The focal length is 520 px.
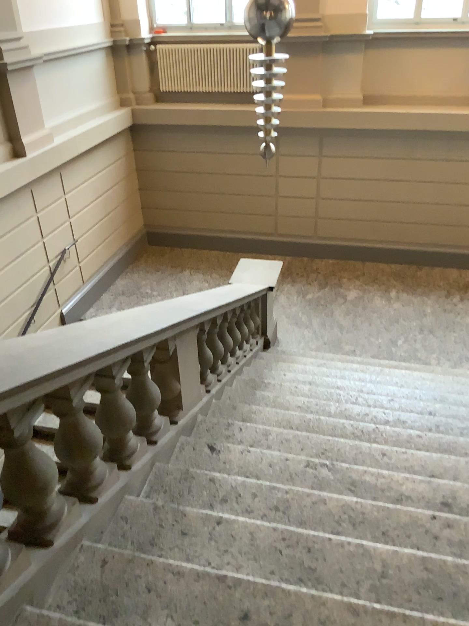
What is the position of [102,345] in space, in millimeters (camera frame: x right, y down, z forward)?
(-475, 140, 1880)

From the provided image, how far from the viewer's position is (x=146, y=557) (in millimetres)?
1896

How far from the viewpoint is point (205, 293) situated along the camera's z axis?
137 inches

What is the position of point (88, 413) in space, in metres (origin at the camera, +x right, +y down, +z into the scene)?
(-0.58, 0.43, 2.07)

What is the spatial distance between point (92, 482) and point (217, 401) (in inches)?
63.6

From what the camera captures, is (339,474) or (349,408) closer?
(339,474)

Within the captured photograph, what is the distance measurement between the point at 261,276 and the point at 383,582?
289 centimetres

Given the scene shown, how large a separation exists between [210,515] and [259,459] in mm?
661

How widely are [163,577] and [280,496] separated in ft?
2.63

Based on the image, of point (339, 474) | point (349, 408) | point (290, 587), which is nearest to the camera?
point (290, 587)

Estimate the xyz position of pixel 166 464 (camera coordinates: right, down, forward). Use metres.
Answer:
(-0.34, 0.81, 2.65)

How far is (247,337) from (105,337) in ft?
9.83

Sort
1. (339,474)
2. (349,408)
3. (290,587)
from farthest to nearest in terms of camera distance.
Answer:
(349,408) → (339,474) → (290,587)

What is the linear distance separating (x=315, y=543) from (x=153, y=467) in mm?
899

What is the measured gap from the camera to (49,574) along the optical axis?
67.8 inches

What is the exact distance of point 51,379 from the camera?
1530 mm

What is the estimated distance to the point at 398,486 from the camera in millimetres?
2598

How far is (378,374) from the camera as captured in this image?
15.8 ft

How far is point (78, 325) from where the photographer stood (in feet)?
6.70

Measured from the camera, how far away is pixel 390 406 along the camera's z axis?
153 inches

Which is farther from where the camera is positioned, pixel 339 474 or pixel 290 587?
pixel 339 474

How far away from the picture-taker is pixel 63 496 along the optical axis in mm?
1960
